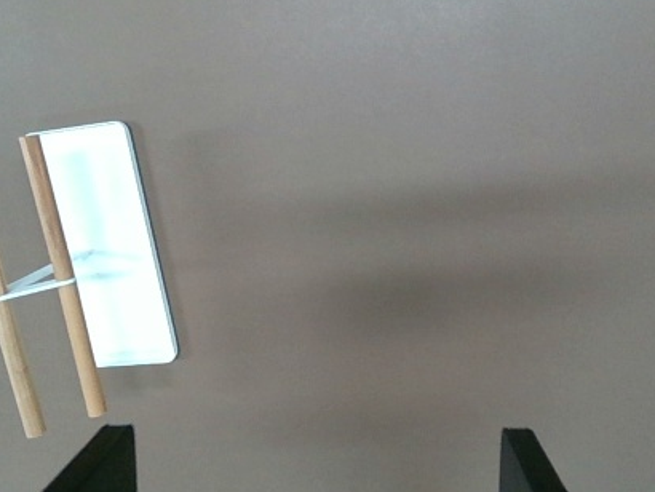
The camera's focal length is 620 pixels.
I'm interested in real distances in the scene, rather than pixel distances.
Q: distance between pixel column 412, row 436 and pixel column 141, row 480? 11.8 inches
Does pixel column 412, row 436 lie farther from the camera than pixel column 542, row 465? yes
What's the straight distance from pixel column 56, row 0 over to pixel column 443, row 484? 22.9 inches
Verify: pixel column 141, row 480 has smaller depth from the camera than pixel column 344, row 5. no
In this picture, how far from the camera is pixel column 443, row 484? 24.4 inches
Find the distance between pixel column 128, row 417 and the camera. 26.3 inches
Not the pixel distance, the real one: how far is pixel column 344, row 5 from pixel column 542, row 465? 17.7 inches
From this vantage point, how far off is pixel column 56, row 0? 21.7 inches
